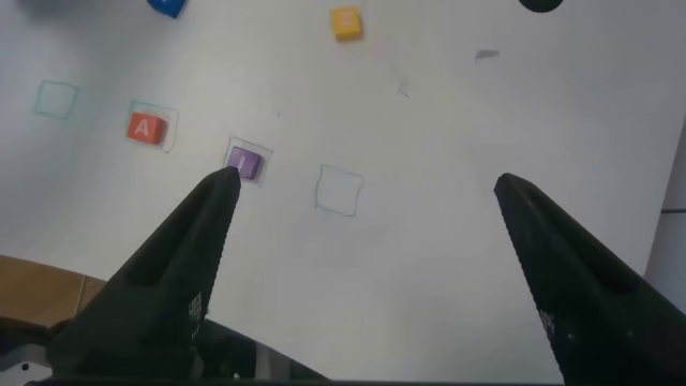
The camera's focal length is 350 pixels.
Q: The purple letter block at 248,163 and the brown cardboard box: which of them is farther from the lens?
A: brown cardboard box
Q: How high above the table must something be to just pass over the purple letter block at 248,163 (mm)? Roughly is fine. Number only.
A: 16
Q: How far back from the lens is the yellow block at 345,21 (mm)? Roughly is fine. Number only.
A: 389
